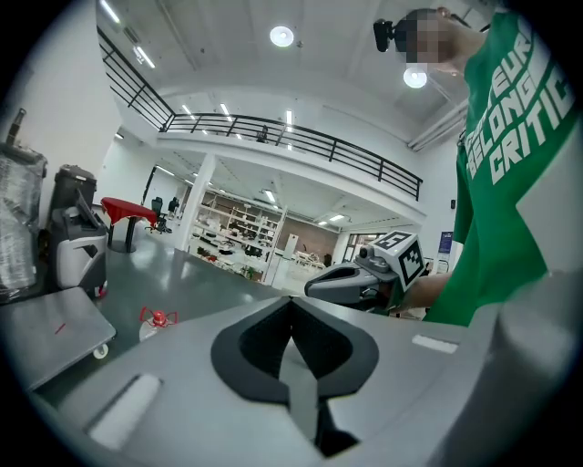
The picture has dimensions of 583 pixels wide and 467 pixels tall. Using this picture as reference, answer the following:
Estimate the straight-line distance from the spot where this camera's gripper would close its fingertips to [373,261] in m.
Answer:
0.161

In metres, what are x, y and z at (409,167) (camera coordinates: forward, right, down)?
(3.282, 3.585, -1.979)

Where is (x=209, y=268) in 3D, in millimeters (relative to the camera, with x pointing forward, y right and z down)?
(2709, -1792, 800)

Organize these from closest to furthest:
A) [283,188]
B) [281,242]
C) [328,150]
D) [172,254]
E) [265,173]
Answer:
[172,254] < [328,150] < [265,173] < [283,188] < [281,242]

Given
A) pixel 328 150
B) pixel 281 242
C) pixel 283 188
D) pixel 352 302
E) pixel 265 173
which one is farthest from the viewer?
pixel 281 242

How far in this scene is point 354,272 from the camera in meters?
0.222

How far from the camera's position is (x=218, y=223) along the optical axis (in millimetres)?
3093

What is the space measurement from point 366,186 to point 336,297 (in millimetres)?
3376

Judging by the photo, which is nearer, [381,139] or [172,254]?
[172,254]

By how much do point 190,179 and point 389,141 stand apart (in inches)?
328.25

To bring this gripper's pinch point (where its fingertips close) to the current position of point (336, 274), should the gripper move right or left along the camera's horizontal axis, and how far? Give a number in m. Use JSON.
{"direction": "right", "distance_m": 0.072}

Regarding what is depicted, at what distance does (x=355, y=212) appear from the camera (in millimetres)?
4848

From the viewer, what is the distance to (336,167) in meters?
2.808

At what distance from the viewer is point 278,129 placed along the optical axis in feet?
10.209

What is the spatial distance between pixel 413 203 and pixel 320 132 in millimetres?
3048

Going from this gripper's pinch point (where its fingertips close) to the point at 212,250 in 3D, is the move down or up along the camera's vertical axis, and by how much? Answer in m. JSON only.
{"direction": "down", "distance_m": 0.383}

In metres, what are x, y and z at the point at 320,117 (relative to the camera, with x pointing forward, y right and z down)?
(3.286, 0.796, -3.299)

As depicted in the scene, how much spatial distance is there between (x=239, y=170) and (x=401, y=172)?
4995 mm

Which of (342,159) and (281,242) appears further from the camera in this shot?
(281,242)

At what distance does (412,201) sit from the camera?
2929 mm

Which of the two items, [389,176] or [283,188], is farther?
[283,188]

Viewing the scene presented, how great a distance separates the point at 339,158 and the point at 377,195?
1325 millimetres

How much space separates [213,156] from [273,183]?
2.194m

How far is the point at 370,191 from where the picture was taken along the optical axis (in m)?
2.944

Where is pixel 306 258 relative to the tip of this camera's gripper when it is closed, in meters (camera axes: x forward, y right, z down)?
(5.505, 0.569, 1.046)

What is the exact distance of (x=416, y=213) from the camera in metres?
3.002

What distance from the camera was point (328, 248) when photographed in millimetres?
7404
